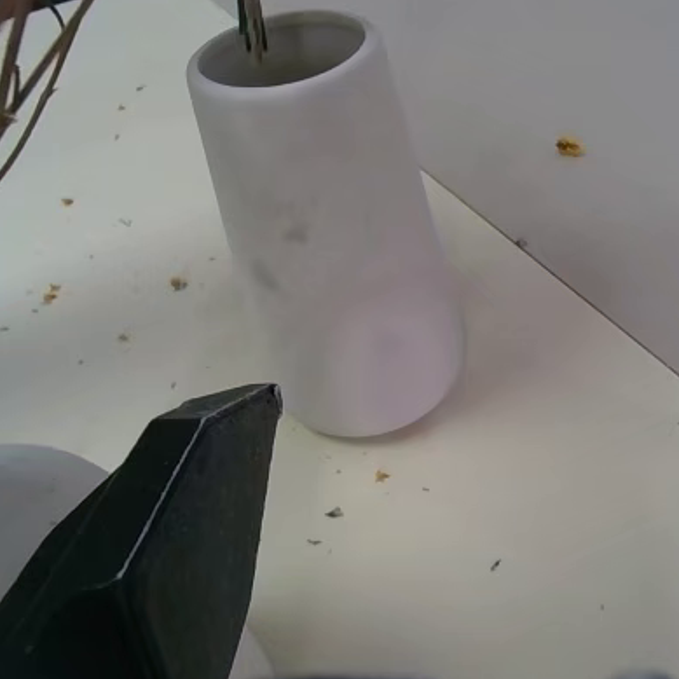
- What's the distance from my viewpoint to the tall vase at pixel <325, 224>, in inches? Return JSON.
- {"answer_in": 8.1}
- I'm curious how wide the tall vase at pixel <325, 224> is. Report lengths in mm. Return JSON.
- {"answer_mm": 65}
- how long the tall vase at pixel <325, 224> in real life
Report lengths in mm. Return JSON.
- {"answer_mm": 147}
